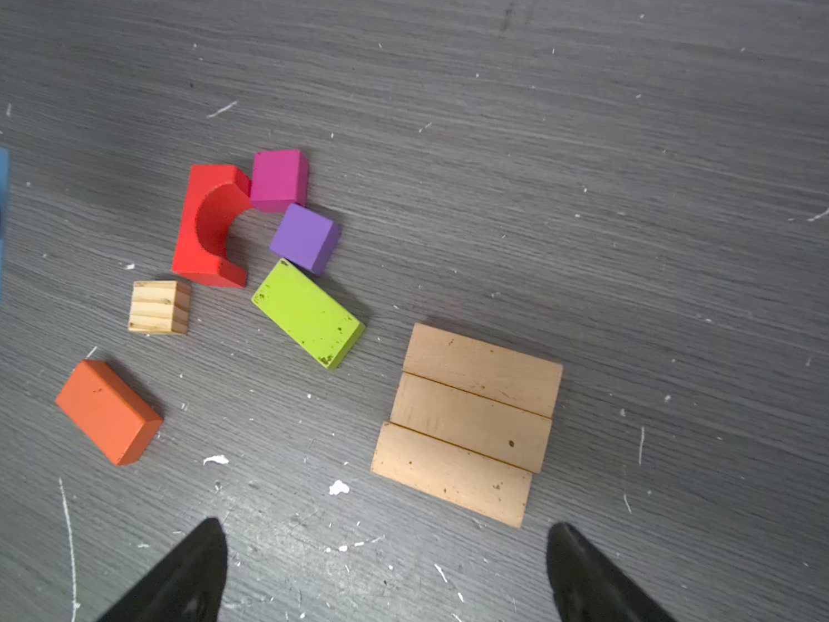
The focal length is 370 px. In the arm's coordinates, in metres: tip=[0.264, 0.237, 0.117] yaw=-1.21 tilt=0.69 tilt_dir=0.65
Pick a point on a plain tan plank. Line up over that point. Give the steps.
Plain tan plank: at (418, 461)
Where the gripper would land: (427, 472)
Gap right in the picture: about -0.005 m
Gap up in the picture: about 0.005 m
Picture right, in the arm's axes = (cos(yaw), sin(yaw)) = (cos(-1.21), sin(-1.21)) = (0.353, -0.936)
Picture up, in the arm's axes = (-sin(yaw), cos(yaw)) = (0.936, 0.353)
Move = gap right * picture right + gap up * picture up = -0.005 * (0.353, -0.936) + 0.005 * (0.936, 0.353) = (0.003, 0.006) m
New position = tip + move = (0.264, 0.237) + (0.003, 0.006) = (0.267, 0.243) m
Length of the move = sqrt(0.003^2 + 0.006^2) = 0.007 m
Lined up before moving (within 0.02 m)? 0.007 < 0.02, so yes
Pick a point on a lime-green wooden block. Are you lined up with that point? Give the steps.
Lime-green wooden block: at (303, 310)
Where the gripper would land: (427, 472)
Gap right in the picture: about -0.067 m
Gap up in the picture: about 0.078 m
Picture right, in the arm's axes = (cos(yaw), sin(yaw)) = (cos(-1.21), sin(-1.21)) = (0.353, -0.936)
Picture up, in the arm's axes = (-sin(yaw), cos(yaw)) = (0.936, 0.353)
Move = gap right * picture right + gap up * picture up = -0.067 * (0.353, -0.936) + 0.078 * (0.936, 0.353) = (0.049, 0.090) m
New position = tip + move = (0.264, 0.237) + (0.049, 0.090) = (0.313, 0.327) m
Length of the move = sqrt(0.049^2 + 0.090^2) = 0.102 m
Lined up (within 0.02 m)? 0.102 >= 0.02, so no
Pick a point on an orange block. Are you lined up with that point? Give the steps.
Orange block: at (99, 401)
Where the gripper would land: (427, 472)
Gap right in the picture: about -0.192 m
Gap up in the picture: about 0.032 m
Picture right, in the arm's axes = (cos(yaw), sin(yaw)) = (cos(-1.21), sin(-1.21)) = (0.353, -0.936)
Picture up, in the arm's axes = (-sin(yaw), cos(yaw)) = (0.936, 0.353)
Move = gap right * picture right + gap up * picture up = -0.192 * (0.353, -0.936) + 0.032 * (0.936, 0.353) = (-0.038, 0.191) m
New position = tip + move = (0.264, 0.237) + (-0.038, 0.191) = (0.226, 0.428) m
Length of the move = sqrt((-0.038)^2 + 0.191^2) = 0.195 m
Lined up (within 0.02 m)? 0.195 >= 0.02, so no
